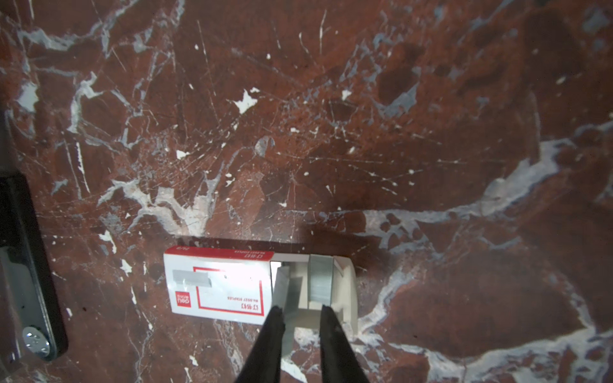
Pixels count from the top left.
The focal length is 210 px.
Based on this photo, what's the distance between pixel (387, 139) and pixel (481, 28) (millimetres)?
53

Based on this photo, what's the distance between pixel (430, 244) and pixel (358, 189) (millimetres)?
45

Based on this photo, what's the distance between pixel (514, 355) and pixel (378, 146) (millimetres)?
123

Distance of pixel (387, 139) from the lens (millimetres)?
104

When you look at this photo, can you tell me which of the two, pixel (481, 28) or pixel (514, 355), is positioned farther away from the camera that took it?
pixel (514, 355)

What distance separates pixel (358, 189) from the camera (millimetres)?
111

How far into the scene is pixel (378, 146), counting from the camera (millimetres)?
105

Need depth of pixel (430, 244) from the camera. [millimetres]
109

